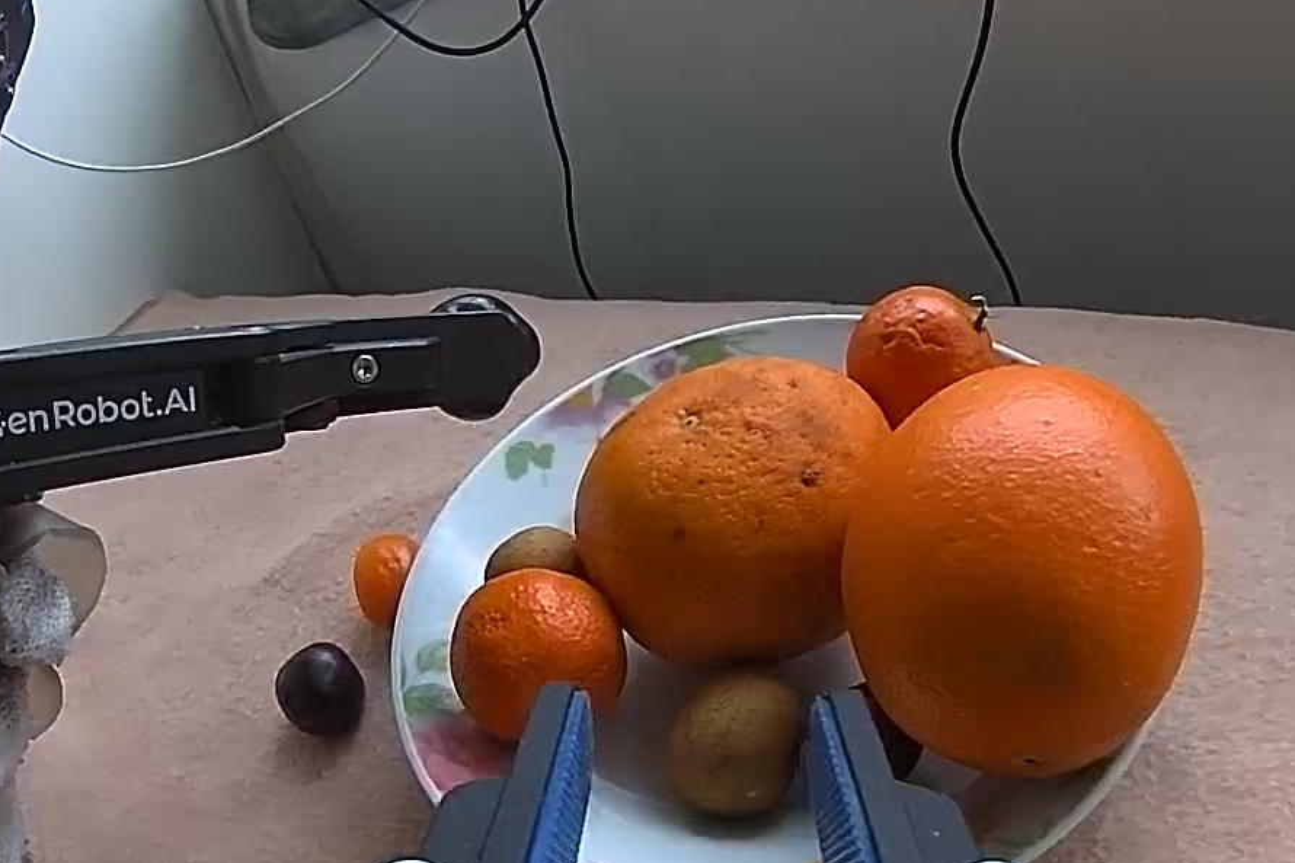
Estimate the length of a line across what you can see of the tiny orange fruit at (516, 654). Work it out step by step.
Real size ~ 3.6 cm
Endpoints: (452, 675), (617, 623)
Size in pixels = sqrt((617 - 452)**2 + (675 - 623)**2) = 173 px
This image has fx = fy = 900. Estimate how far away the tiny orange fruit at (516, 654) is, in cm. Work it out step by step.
Distance = focal length * real size / size in pixels = 900 * 3.6 / 173 = 18.7 cm
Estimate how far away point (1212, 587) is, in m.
0.20
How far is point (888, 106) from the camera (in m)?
0.39
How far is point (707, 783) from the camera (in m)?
0.17
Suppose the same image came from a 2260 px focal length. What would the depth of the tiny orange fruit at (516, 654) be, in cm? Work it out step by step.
Distance = focal length * real size / size in pixels = 2260 * 3.6 / 173 = 47.0 cm
